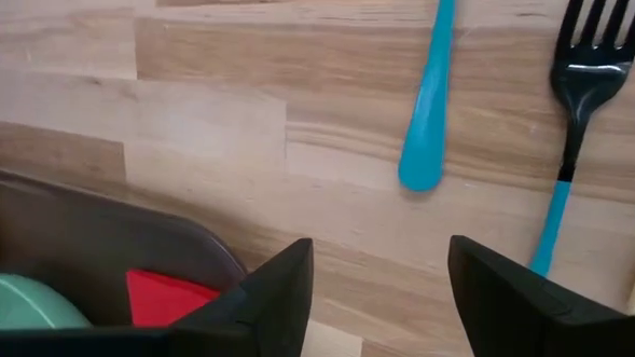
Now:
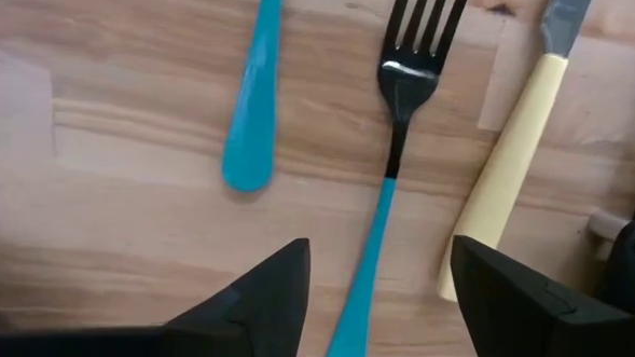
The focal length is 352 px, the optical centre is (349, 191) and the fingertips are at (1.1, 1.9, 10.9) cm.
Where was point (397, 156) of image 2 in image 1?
[573, 158]
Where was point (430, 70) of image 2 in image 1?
[617, 65]
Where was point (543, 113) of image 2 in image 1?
out of view
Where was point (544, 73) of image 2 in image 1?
out of view
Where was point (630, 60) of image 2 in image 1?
out of view
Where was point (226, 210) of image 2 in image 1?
[401, 209]
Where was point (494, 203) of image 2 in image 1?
out of view
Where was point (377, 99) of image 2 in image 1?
[549, 102]
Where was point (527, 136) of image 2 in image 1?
out of view
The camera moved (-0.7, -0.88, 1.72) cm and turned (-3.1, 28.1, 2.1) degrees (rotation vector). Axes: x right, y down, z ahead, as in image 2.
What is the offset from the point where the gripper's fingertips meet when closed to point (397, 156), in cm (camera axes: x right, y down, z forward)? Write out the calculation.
Match in image 1: (573, 158)
Lens distortion: small, but the point shifts too little to triangulate reliably
Estimated depth ≈ 14.8 cm
Right of the camera = (x - centre x) × depth / focal length = (397 - 349) × 14.8 / 352 = 2.0 cm
Down from the camera = (y - centre y) × depth / focal length = (156 - 191) × 14.8 / 352 = -1.5 cm
Offset = (right, down, depth) - fingertips = (2.0, -1.5, 14.8) - (1.1, 1.9, 10.9) = (0.9, -3.4, 3.9) cm
Between the fingers? no
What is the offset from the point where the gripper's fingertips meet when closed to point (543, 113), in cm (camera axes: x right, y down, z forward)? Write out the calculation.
Match in image 1: out of view, so can't triangulate
Estimated depth ≈ 14.2 cm
Right of the camera = (x - centre x) × depth / focal length = (543 - 349) × 14.2 / 352 = 7.8 cm
Down from the camera = (y - centre y) × depth / focal length = (113 - 191) × 14.2 / 352 = -3.1 cm
Offset = (right, down, depth) - fingertips = (7.8, -3.1, 14.2) - (1.1, 1.9, 10.9) = (6.7, -5.0, 3.3) cm
Between the fingers? no
